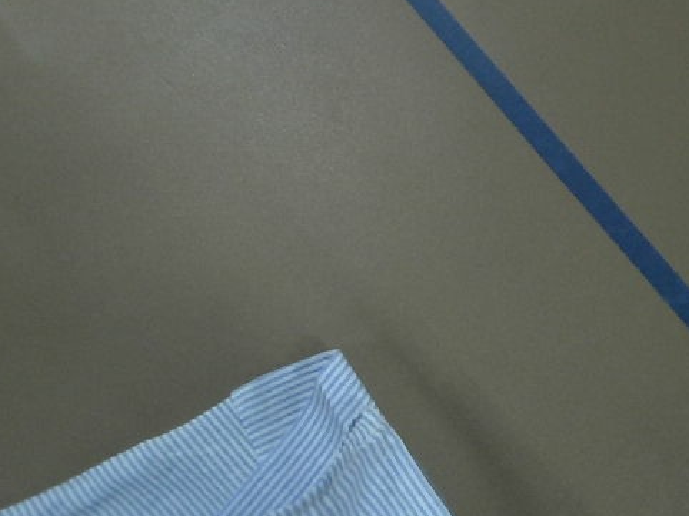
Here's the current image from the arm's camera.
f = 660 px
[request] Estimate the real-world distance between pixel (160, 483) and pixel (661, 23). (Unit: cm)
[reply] 25.4
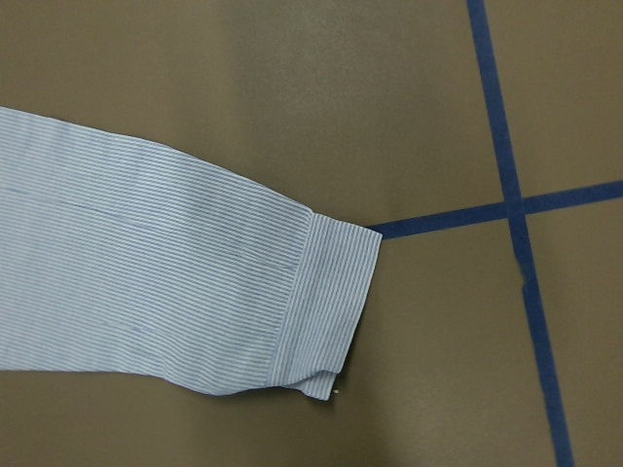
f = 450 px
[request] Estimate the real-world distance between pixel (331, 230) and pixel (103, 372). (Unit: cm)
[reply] 17.1
